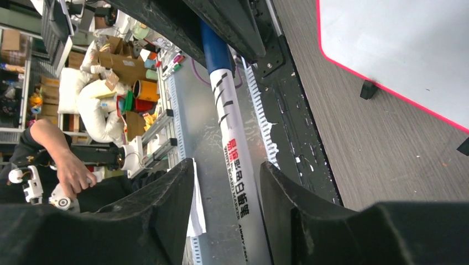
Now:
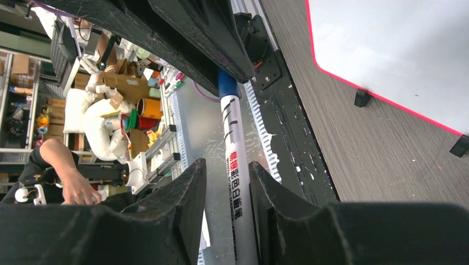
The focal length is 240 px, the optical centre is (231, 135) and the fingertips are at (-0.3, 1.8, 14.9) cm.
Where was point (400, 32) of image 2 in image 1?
[407, 21]
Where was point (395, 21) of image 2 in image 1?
[403, 9]
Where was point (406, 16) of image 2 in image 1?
[413, 5]
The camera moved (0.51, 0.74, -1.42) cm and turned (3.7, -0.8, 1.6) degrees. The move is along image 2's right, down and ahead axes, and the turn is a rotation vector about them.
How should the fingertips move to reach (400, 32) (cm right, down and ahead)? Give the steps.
In image 1: (407, 21)
Lens distortion: small
Without the rotation = (407, 21) rotated by (-3.7, 0.8, -1.6) degrees = (404, 34)
Disparity in x = 404 - 400 = 4 px, too small to triangulate
Estimated depth ≈ 27.2 cm
Right of the camera ≈ 19.4 cm
Down from the camera ≈ -11.9 cm
From the fingertips = (right, down, depth) - fingertips = (19.4, -11.9, 27.2) - (-0.3, 1.8, 14.9) = (19.7, -13.7, 12.3) cm
Would closing now pinch that exact spot? no
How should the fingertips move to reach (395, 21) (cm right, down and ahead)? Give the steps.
In image 1: (403, 9)
Lens distortion: small
Without the rotation = (403, 9) rotated by (-3.7, 0.8, -1.6) degrees = (399, 22)
Disparity in x = 399 - 395 = 4 px, too small to triangulate
Estimated depth ≈ 26.8 cm
Right of the camera ≈ 18.6 cm
Down from the camera ≈ -13.0 cm
From the fingertips = (right, down, depth) - fingertips = (18.6, -13.0, 26.8) - (-0.3, 1.8, 14.9) = (18.9, -14.8, 11.9) cm
Would closing now pinch that exact spot? no
